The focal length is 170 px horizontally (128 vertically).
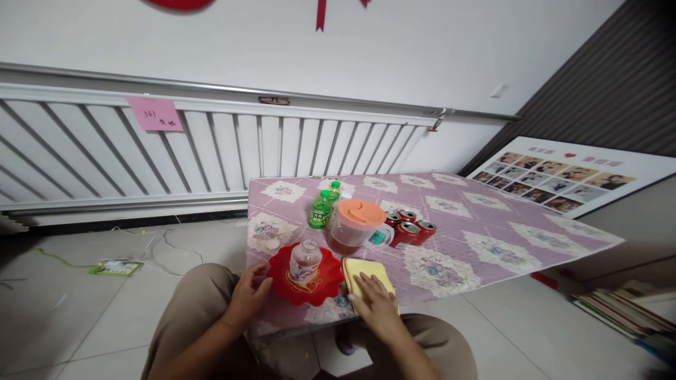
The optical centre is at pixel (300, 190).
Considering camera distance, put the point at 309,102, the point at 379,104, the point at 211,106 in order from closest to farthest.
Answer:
the point at 211,106
the point at 309,102
the point at 379,104

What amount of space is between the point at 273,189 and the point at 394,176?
0.847 metres

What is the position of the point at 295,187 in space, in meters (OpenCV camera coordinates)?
(-0.029, -0.021, 0.889)

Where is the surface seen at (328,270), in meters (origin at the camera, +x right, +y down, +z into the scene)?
(0.075, 0.290, 0.455)

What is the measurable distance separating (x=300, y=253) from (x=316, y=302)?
14.6cm

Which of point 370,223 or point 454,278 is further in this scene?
point 454,278

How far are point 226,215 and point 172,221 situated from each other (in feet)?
1.173

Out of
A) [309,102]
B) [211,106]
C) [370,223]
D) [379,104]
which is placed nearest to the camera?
[370,223]

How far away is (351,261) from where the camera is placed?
0.456 m

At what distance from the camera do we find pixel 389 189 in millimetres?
943

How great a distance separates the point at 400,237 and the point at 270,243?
0.416m

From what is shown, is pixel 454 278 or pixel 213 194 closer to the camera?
pixel 454 278

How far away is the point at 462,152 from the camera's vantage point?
146.2 centimetres

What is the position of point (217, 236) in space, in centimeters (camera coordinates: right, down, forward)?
(-55.7, 40.3, 110.1)

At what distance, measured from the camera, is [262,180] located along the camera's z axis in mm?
929

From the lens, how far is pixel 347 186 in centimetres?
94.6

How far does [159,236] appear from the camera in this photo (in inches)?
41.70

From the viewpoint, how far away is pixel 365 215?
1.369 ft

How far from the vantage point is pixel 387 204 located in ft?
2.623

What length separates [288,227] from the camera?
60.6cm

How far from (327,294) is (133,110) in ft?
3.209

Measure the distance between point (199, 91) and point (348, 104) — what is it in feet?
2.032

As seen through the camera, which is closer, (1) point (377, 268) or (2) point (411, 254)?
(1) point (377, 268)
